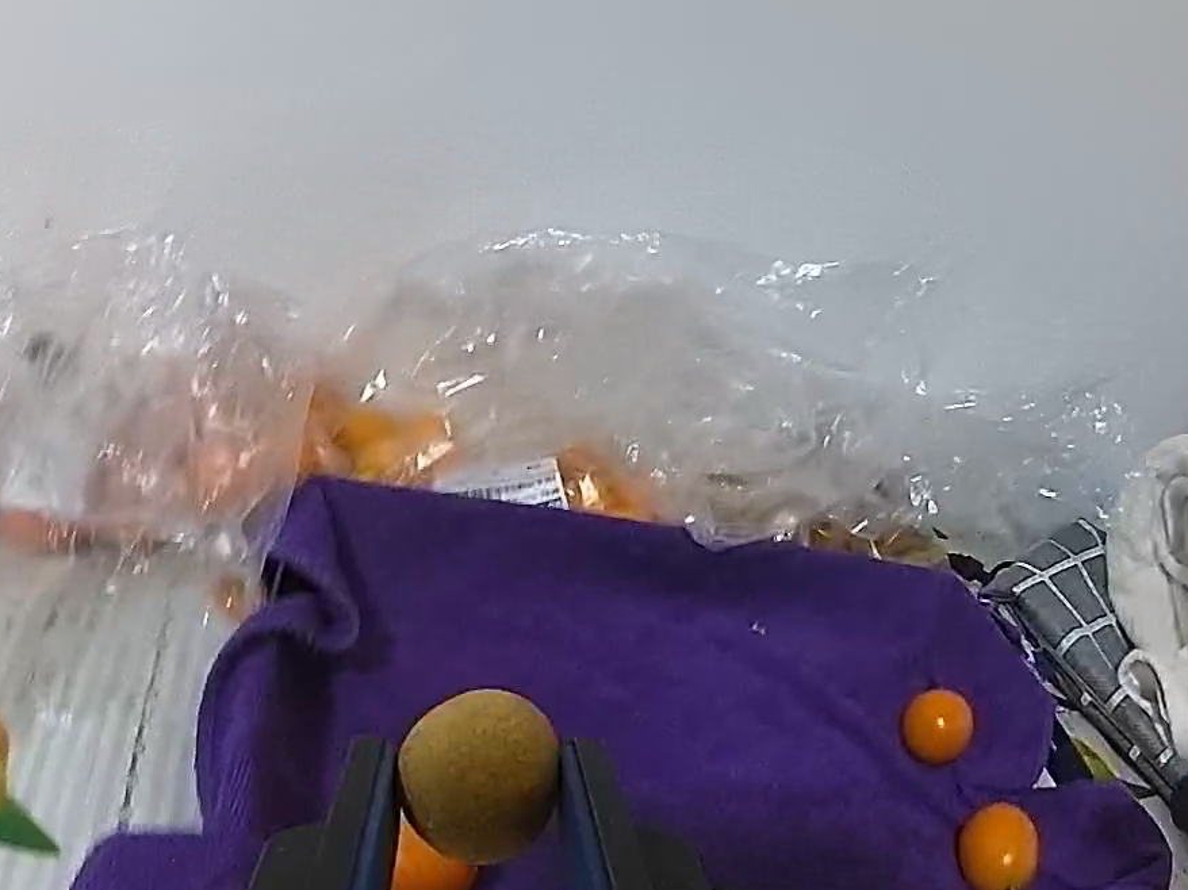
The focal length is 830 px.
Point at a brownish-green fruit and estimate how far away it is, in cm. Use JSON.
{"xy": [476, 762], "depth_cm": 11.0}
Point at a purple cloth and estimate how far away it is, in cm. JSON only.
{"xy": [747, 683], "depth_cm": 33.0}
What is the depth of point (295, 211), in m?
0.372
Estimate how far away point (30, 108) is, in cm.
32.1
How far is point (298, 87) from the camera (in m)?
0.337
